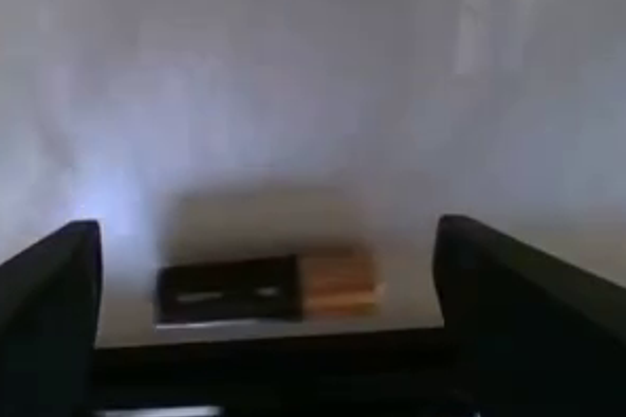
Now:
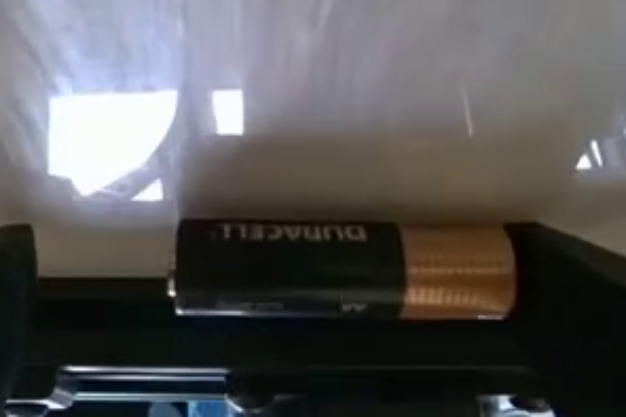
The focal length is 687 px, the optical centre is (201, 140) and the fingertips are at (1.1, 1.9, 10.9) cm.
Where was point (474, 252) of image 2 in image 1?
[348, 269]
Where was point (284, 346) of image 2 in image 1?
[249, 377]
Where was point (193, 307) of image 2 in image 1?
[170, 322]
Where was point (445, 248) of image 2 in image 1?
[328, 269]
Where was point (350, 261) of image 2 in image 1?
[268, 282]
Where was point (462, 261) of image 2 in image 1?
[340, 275]
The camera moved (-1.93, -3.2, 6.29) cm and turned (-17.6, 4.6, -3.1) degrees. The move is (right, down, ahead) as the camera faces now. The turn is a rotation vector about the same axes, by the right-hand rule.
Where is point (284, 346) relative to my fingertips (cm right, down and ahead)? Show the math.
Match in image 1: (249, 377)
Lens distortion: small
With the camera's turn undone = (249, 377) rotated by (17.6, -4.6, 3.1) degrees = (186, 158)
Shift in y = 158 - 346 = -188 px
Pixels from centre = 158 - 140 = 18 px
Depth = (focal length × move down - pixels from centre × move ahead) / shift = (687 × (-3.2) - 18 × 6.29) / (-188) = (-2198.4 - 113.22) / (-188) = -2311.62 / (-188) = 12.3 cm
Right of the camera = (x - centre x) × depth / focal length = (284 - 201) × 12.3 / 687 = 1.5 cm
Down from the camera = (y - centre y) × depth / focal length = (346 - 140) × 12.3 / 687 = 3.7 cm
From the fingertips = (right, down, depth) - fingertips = (1.5, 3.7, 12.3) - (1.1, 1.9, 10.9) = (0.4, 1.8, 1.4) cm
Is that point where the fingertips would close? no
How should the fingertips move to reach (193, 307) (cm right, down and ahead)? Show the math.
Match in image 1: (170, 322)
Lens distortion: small
With the camera's turn undone = (170, 322) rotated by (17.6, -4.6, 3.1) degrees = (112, 104)
Shift in y = 104 - 307 = -203 px
Pixels from centre = 104 - 140 = -36 px
Depth = (focal length × move down - pixels from centre × move ahead) / shift = (687 × (-3.2) - (-36) × 6.29) / (-203) = (-2198.4 - (-226.44)) / (-203) = -1971.96 / (-203) = 9.7 cm
Right of the camera = (x - centre x) × depth / focal length = (193 - 201) × 9.7 / 687 = -0.1 cm
Down from the camera = (y - centre y) × depth / focal length = (307 - 140) × 9.7 / 687 = 2.4 cm
From the fingertips = (right, down, depth) - fingertips = (-0.1, 2.4, 9.7) - (1.1, 1.9, 10.9) = (-1.2, 0.5, -1.2) cm
Is that point where the fingertips would close? yes
